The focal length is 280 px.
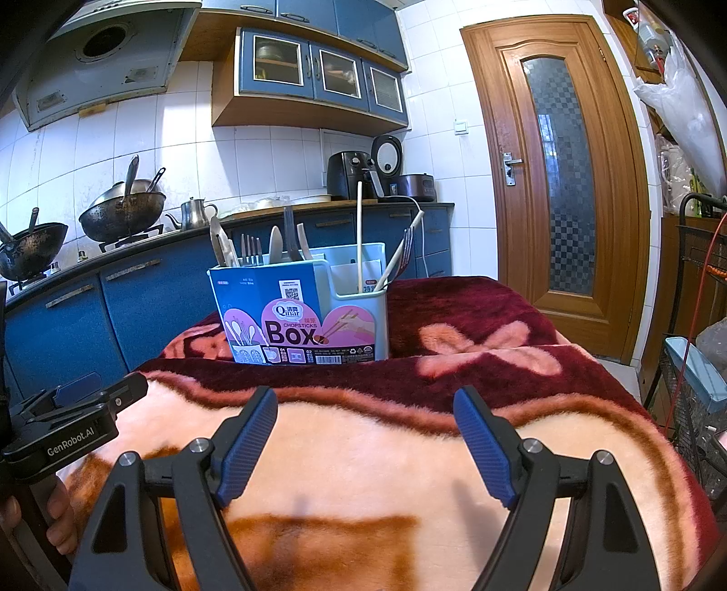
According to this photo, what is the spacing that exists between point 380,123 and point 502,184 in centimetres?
77.0

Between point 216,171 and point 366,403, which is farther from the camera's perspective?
point 216,171

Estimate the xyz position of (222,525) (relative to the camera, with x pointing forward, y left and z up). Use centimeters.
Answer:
(4.4, 3.2, -4.8)

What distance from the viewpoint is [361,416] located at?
19.7cm

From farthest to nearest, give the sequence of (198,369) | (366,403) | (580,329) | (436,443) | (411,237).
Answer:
(580,329) → (198,369) → (411,237) → (366,403) → (436,443)

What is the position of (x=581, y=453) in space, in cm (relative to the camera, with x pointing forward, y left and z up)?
(11.8, -13.5, -8.6)

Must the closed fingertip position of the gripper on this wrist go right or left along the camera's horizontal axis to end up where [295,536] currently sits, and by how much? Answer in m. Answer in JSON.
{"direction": "left", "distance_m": 0.036}

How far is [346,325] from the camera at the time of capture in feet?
0.87

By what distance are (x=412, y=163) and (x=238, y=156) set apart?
1.02 meters

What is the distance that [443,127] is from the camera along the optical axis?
1296 millimetres

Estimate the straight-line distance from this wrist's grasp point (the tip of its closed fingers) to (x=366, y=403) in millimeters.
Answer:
87

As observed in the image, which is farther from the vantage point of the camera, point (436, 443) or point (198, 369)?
point (198, 369)

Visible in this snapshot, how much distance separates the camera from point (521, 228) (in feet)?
3.98

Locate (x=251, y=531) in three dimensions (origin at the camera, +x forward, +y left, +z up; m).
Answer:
(0.105, 0.060, -0.114)

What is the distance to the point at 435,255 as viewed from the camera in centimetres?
143.5

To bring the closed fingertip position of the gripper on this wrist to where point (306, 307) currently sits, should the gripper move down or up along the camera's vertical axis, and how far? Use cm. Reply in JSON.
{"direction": "up", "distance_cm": 4.4}

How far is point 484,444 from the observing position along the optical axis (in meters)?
0.08

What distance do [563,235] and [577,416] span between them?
4.369 ft

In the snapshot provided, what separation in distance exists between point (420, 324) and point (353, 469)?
0.23 meters

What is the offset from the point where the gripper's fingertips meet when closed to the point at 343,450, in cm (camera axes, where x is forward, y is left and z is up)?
(3.7, 1.4, -5.1)

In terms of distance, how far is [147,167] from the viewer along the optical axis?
76.6 centimetres

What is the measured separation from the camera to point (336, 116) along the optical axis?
1168 millimetres

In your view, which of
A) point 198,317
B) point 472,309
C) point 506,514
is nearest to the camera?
point 506,514

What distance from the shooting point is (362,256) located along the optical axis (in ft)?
0.97

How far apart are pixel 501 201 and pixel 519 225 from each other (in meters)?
0.16

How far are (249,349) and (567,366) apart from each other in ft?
1.08

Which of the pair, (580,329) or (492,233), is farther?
(492,233)
